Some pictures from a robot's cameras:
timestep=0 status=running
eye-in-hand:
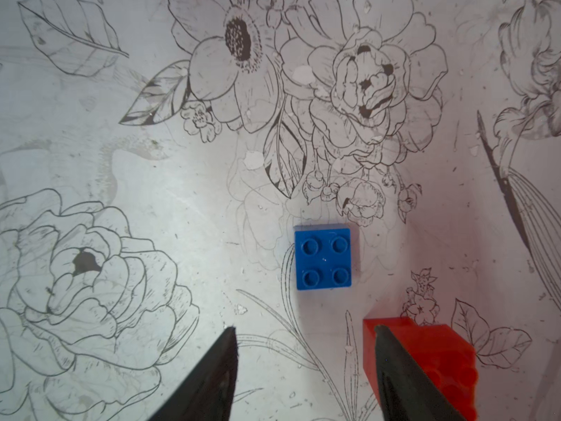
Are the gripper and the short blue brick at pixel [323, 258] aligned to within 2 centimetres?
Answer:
yes
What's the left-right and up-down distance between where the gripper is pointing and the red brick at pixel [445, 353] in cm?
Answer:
right by 6.2 centimetres and down by 1.5 centimetres
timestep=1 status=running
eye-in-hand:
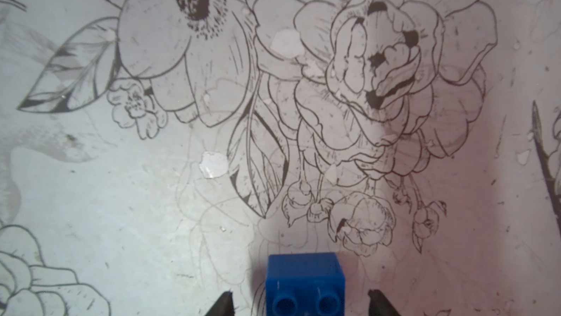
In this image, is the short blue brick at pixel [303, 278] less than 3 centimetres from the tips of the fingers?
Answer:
yes
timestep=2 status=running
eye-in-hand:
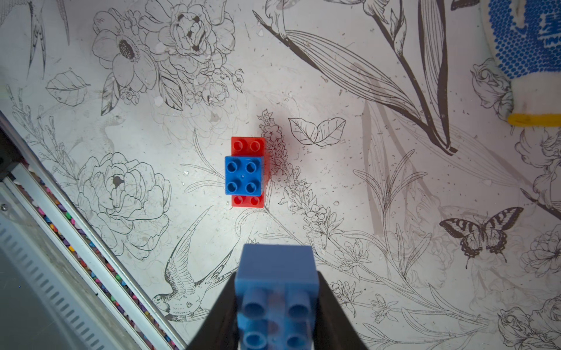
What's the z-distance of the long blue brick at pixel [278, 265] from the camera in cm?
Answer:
8.0 centimetres
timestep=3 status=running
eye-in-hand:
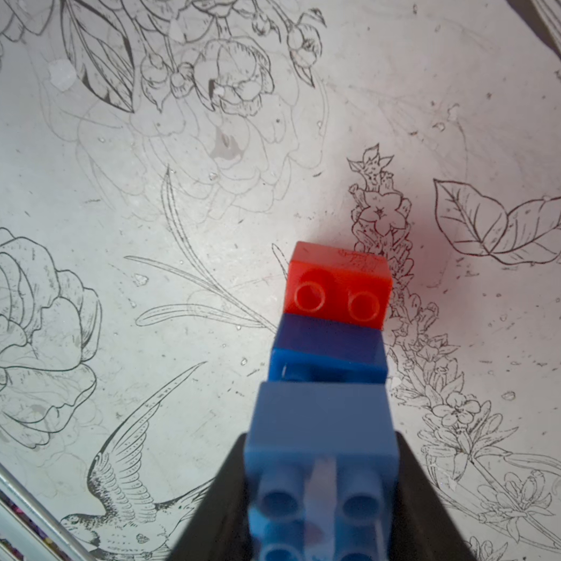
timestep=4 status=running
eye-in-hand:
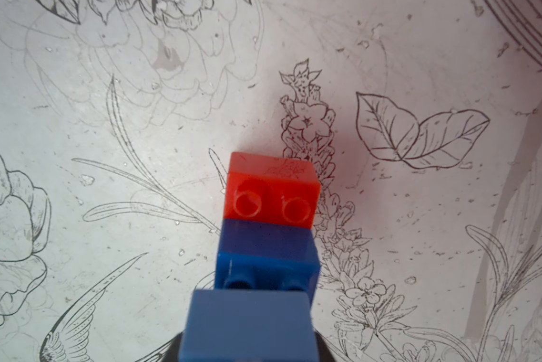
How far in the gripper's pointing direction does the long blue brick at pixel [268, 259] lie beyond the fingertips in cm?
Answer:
1.3 centimetres
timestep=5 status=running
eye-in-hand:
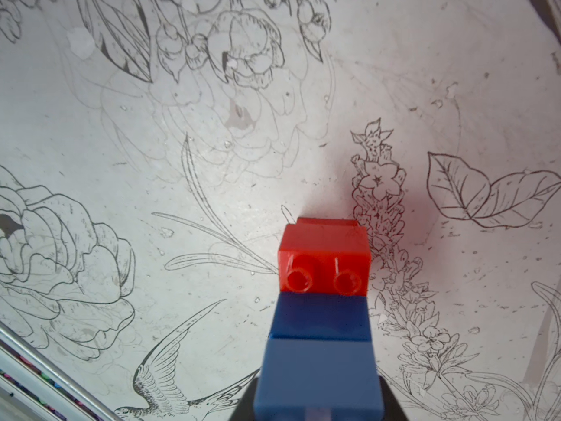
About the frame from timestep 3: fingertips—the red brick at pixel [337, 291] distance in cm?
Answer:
4.2 centimetres
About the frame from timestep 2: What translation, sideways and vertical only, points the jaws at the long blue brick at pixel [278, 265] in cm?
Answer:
right by 0.0 centimetres and up by 2.0 centimetres
